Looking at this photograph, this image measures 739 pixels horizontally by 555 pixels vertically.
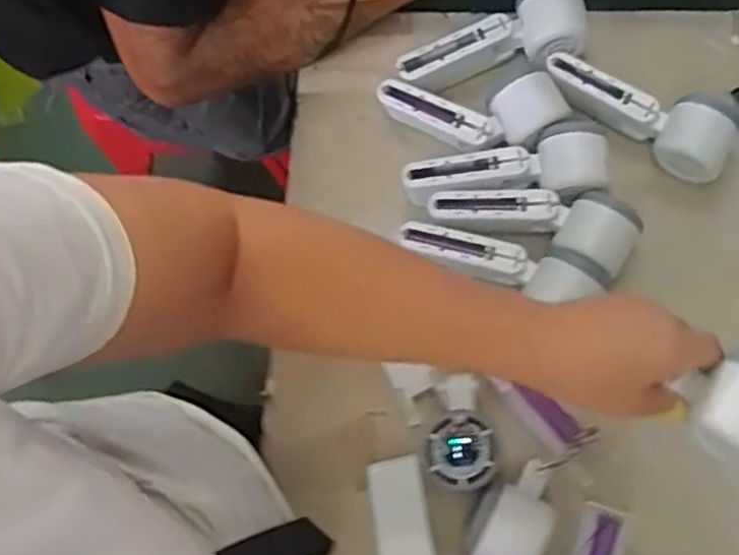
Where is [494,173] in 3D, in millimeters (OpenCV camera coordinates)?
(103, -85, 597)

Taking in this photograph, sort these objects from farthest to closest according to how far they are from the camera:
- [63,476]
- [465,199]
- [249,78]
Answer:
[249,78] > [465,199] > [63,476]

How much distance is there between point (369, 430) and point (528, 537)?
15.3cm

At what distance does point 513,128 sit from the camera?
0.608 m

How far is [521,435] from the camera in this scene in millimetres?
565

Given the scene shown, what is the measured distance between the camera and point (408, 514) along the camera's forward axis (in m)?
0.561

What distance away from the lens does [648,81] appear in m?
0.636

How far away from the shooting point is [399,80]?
0.639 meters

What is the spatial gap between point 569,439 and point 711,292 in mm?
158

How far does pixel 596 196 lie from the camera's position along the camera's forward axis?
22.52 inches

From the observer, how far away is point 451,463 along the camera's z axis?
54.0 centimetres

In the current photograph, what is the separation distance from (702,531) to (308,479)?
0.305 m

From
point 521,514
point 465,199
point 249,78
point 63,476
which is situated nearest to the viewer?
point 63,476

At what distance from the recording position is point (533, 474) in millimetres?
548

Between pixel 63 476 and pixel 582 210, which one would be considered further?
pixel 582 210

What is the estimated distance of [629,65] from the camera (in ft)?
2.104

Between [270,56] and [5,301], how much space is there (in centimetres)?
44.2

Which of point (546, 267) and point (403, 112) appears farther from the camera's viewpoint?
point (403, 112)

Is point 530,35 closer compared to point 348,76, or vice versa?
point 530,35

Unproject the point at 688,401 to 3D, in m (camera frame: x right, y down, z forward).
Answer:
(0.192, 0.074, 0.425)

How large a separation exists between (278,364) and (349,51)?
0.946 ft

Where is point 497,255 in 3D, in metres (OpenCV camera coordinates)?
(0.102, -0.017, 0.576)

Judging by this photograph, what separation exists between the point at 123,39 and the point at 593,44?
0.388m
